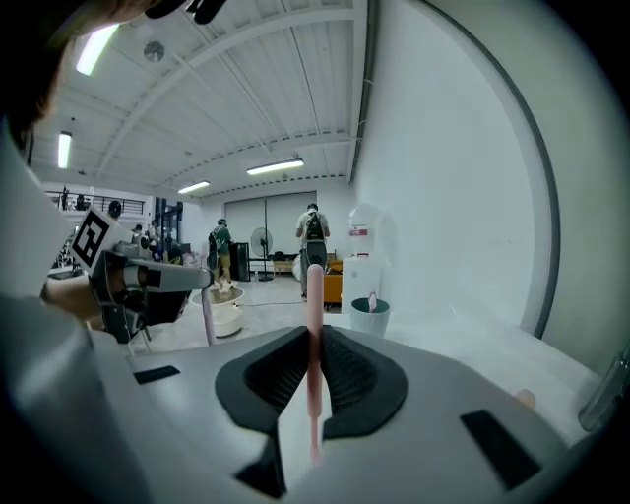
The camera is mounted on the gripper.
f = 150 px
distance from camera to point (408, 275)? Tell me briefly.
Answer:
Looking through the camera, point (408, 275) is about 83.8 centimeters away.
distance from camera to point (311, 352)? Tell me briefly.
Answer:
Looking through the camera, point (311, 352) is about 10.1 centimeters away.
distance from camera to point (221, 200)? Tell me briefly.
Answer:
Looking through the camera, point (221, 200) is about 444.7 centimeters away.
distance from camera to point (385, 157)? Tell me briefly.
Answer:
Looking through the camera, point (385, 157) is about 112.7 centimeters away.
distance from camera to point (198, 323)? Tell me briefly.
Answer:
Looking through the camera, point (198, 323) is about 158.8 centimeters away.
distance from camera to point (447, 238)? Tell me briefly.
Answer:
Looking through the camera, point (447, 238) is about 46.9 centimeters away.
